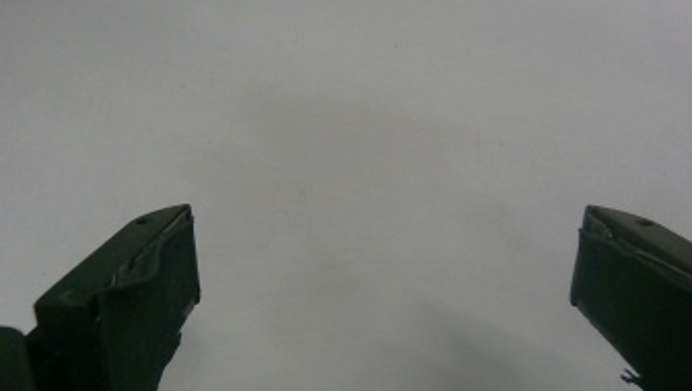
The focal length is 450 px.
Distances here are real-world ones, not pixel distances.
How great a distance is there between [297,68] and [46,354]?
0.431 feet

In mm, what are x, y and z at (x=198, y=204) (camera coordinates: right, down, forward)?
(-45, 3, 138)

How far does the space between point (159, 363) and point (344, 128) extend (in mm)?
101

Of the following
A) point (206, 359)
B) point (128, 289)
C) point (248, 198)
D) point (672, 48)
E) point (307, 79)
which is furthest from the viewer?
point (672, 48)

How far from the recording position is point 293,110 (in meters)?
0.16

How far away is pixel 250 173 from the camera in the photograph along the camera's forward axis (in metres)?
0.14

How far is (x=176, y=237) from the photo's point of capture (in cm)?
8.4

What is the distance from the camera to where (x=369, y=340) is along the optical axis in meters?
0.12

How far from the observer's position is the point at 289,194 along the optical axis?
14.2 centimetres

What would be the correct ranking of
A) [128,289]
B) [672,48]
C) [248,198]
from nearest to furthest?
[128,289]
[248,198]
[672,48]

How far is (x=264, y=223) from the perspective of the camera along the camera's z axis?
13.6cm

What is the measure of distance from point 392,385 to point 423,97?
103 mm

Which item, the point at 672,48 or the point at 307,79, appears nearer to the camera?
the point at 307,79

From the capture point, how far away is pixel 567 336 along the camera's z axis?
0.13 metres

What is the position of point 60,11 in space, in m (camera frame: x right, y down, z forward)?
(-0.111, -0.072, 0.174)

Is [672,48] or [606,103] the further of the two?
[672,48]

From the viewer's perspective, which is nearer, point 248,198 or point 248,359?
point 248,359

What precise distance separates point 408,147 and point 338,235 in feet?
0.14

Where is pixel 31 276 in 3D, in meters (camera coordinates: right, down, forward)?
(-0.086, 0.022, 0.122)

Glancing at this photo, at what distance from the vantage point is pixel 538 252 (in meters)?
0.14

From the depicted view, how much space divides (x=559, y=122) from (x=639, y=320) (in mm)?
112

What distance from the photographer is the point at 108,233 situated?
130mm
